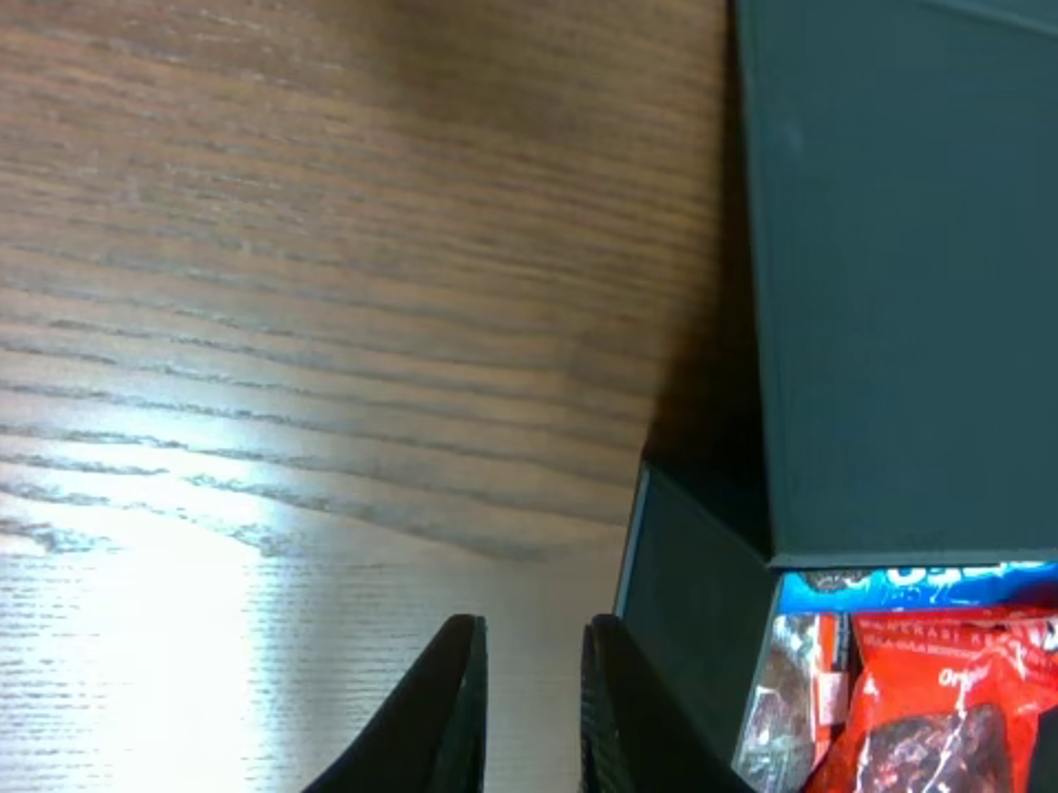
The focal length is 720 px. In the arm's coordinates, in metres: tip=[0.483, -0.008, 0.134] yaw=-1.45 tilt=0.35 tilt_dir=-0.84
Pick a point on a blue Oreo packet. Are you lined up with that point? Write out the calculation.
Blue Oreo packet: pixel (1045, 584)
Spot straight below the gripper: (400, 392)
Error right in the image ≈ 0.239 m
Error up in the image ≈ -0.081 m
Image right, in the arm's axes = (cos(yaw), sin(yaw)) = (cos(-1.45), sin(-1.45)) = (0.121, -0.993)
Image up, in the arm's axes = (-sin(yaw), cos(yaw)) = (0.993, 0.121)
Move = error right × image right + error up × image up = 0.239 × (0.121, -0.993) + (-0.081) × (0.993, 0.121) = (-0.052, -0.247) m
New position = tip + move = (0.483, -0.008) + (-0.052, -0.247) = (0.431, -0.255) m
Length of the move = √((-0.052)² + (-0.247)²) = 0.252 m
Lined up (within 0.02 m)? 0.252 ≥ 0.02, so no
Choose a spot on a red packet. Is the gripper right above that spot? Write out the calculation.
Red packet: pixel (977, 668)
Spot straight below the gripper: (400, 392)
Error right in the image ≈ 0.208 m
Error up in the image ≈ -0.111 m
Image right, in the arm's axes = (cos(yaw), sin(yaw)) = (cos(-1.45), sin(-1.45)) = (0.121, -0.993)
Image up, in the arm's axes = (-sin(yaw), cos(yaw)) = (0.993, 0.121)
Move = error right × image right + error up × image up = 0.208 × (0.121, -0.993) + (-0.111) × (0.993, 0.121) = (-0.085, -0.220) m
New position = tip + move = (0.483, -0.008) + (-0.085, -0.220) = (0.398, -0.228) m
Length of the move = √((-0.085)² + (-0.220)²) = 0.236 m
Lined up (within 0.02 m)? 0.236 ≥ 0.02, so no
